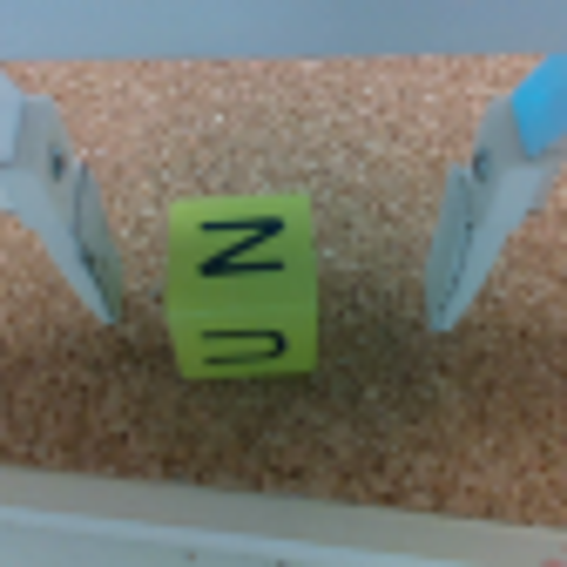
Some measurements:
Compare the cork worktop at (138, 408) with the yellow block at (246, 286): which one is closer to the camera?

The yellow block

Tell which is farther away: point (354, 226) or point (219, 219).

Point (354, 226)

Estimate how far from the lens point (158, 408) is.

0.186m

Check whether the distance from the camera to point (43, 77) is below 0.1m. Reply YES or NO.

NO

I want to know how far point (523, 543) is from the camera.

0.173m

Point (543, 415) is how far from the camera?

0.183m

